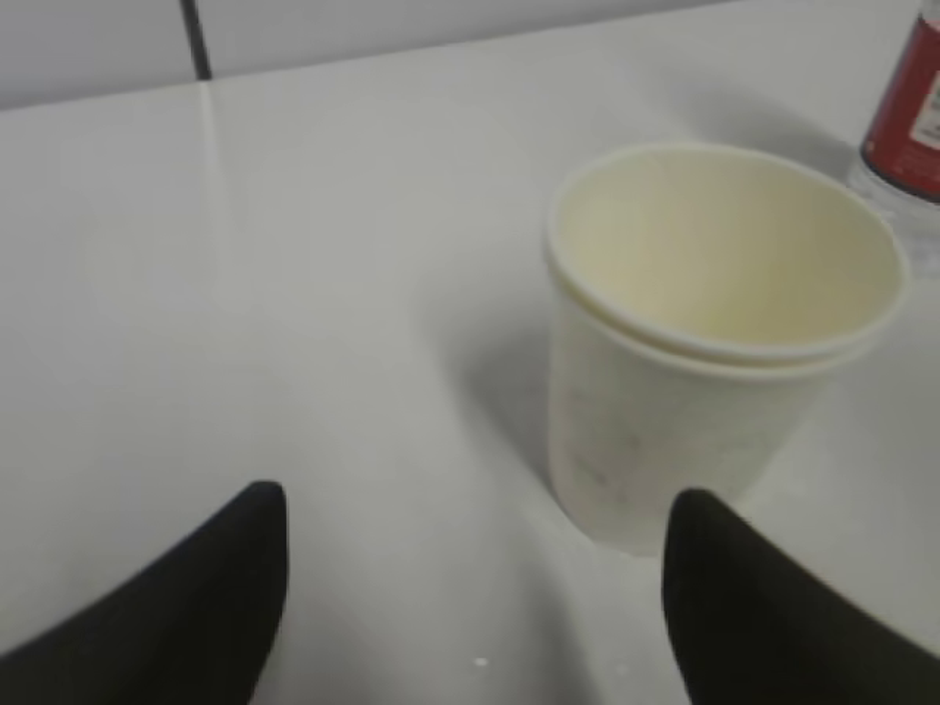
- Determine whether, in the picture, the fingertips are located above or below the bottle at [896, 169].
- Below.
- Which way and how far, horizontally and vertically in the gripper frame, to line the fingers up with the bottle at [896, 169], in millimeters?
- Right: 147mm, up: 33mm.
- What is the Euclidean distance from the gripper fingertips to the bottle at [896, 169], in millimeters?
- Approximately 219mm.
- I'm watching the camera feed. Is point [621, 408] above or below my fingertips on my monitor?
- Above.
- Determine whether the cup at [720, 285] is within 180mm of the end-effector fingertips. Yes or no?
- Yes.
